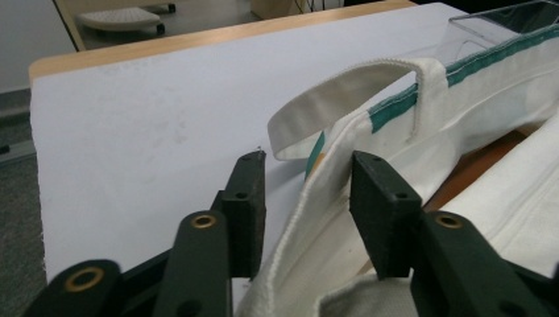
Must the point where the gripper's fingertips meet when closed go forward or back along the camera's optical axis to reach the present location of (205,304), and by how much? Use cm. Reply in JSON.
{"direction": "back", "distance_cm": 6.5}

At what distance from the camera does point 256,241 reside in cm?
8.0

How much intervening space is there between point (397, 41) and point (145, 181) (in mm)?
458

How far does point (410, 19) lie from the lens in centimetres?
56.9

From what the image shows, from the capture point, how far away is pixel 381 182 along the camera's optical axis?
80 mm

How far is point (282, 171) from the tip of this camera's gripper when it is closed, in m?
0.155

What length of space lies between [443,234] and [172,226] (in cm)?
20.2

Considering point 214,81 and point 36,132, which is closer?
point 36,132

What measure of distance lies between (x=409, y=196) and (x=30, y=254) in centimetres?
104.7

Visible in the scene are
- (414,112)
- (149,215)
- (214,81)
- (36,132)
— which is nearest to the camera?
(414,112)

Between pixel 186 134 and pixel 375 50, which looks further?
pixel 375 50

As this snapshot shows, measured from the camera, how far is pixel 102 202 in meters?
0.230

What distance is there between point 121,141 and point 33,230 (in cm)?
82.4

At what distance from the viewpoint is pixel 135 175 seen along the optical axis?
0.252 metres

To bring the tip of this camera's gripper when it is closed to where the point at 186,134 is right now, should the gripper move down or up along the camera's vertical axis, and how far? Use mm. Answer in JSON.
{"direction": "up", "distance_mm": 33}

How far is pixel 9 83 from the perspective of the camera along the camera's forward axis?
1.124 metres

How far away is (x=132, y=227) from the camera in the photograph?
0.714ft

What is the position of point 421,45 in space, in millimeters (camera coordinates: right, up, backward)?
(242, 194, -487)

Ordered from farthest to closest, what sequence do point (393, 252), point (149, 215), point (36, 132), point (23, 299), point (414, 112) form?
point (23, 299), point (36, 132), point (149, 215), point (414, 112), point (393, 252)

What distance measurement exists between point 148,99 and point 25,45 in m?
1.153

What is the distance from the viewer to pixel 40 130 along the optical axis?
0.280 meters

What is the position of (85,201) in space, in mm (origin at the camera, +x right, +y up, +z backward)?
(-158, -35, -230)

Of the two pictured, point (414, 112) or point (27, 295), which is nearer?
point (414, 112)

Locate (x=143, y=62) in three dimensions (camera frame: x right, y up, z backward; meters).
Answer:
(-0.183, 0.128, -0.380)

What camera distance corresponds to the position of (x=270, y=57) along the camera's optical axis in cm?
41.6

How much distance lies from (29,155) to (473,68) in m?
1.325

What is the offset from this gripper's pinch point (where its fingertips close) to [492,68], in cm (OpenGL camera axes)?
(12.1, 6.3, -6.1)
